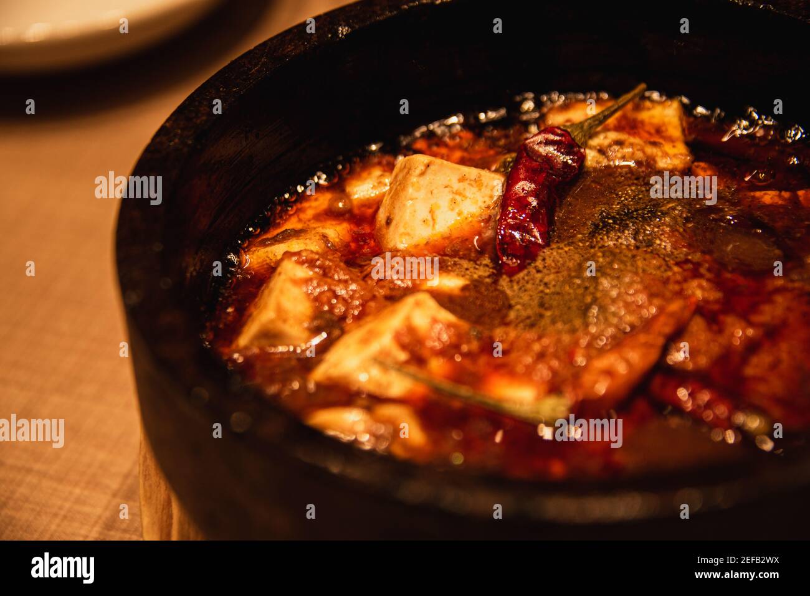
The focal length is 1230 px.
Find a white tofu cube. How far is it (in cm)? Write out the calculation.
Pixel: (382, 347)
Edges: (318, 382), (442, 307)
Span in pixels = √((442 - 318)² + (382 - 307)²) = 145 px
Physical span ≈ 2.8 cm
Depth = focal length · physical span / span in pixels = 1230 · 2.8 / 145 = 23.8 cm
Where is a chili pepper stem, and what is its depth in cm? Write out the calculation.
Pixel: (601, 116)
Edges: (572, 136), (647, 86)
Span in pixels = √((647 - 572)² + (136 - 86)²) = 90 px
Physical span ≈ 2.1 cm
Depth = focal length · physical span / span in pixels = 1230 · 2.1 / 90 = 28.7 cm
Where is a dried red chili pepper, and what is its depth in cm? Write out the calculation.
Pixel: (543, 185)
Edges: (499, 260), (640, 85)
Span in pixels = √((640 - 499)² + (260 - 85)²) = 225 px
Physical span ≈ 4.9 cm
Depth = focal length · physical span / span in pixels = 1230 · 4.9 / 225 = 26.8 cm
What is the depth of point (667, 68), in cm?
30.1
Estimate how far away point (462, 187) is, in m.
0.27
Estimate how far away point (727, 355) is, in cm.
23.8
